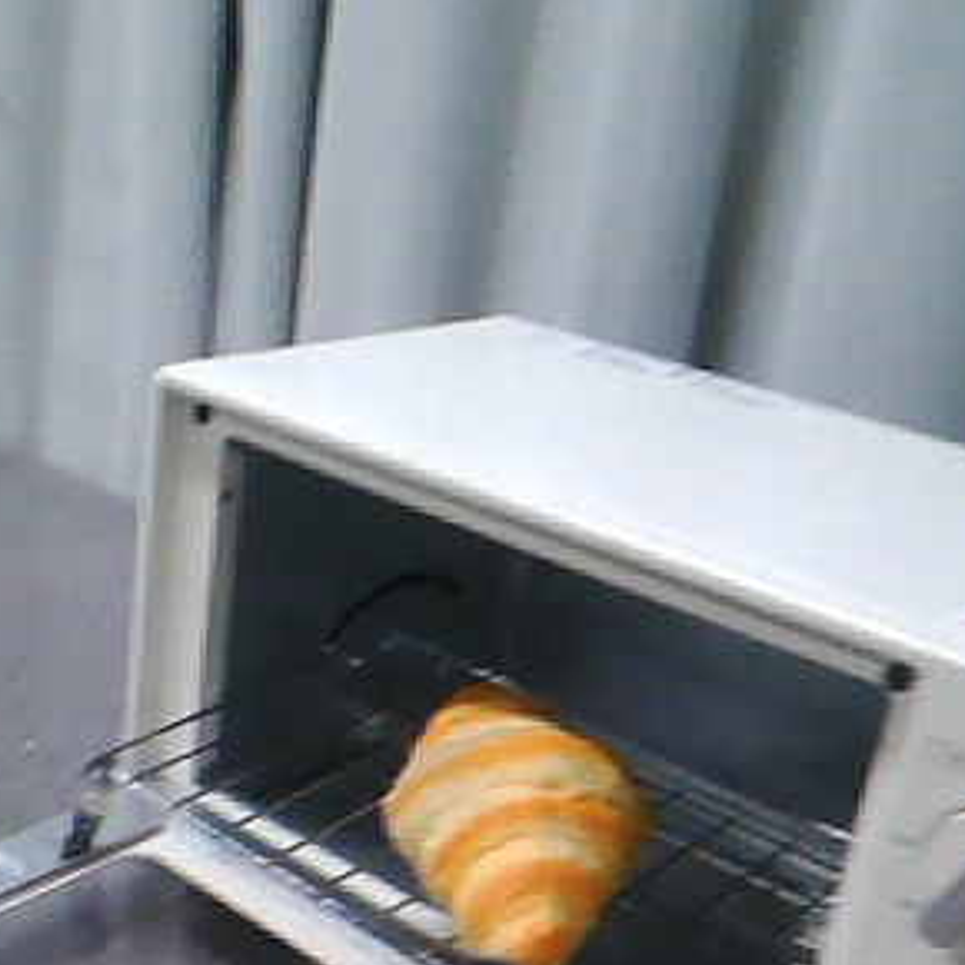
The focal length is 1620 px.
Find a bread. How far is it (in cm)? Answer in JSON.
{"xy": [510, 813], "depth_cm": 51.0}
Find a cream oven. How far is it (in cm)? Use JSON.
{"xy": [963, 713], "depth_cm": 42.1}
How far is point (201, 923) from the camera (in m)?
0.62
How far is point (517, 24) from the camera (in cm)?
82.9
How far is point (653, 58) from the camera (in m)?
0.75
